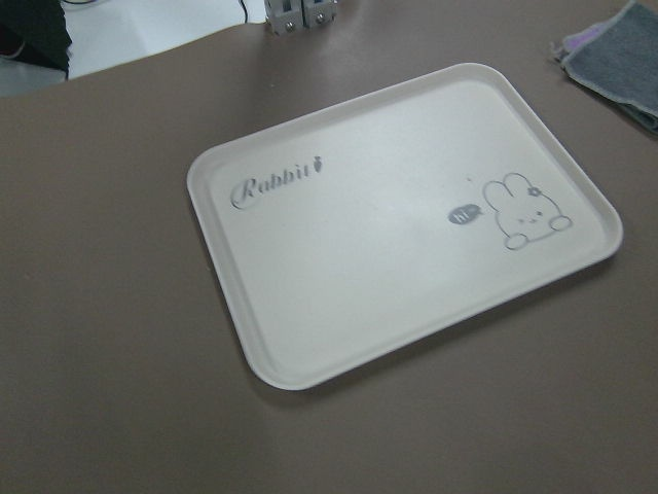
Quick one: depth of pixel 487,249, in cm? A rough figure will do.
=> 38
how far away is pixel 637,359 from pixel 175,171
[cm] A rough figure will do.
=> 40
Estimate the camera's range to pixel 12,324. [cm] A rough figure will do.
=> 37
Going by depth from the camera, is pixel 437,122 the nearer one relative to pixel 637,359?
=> no
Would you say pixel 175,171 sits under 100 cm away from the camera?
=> yes
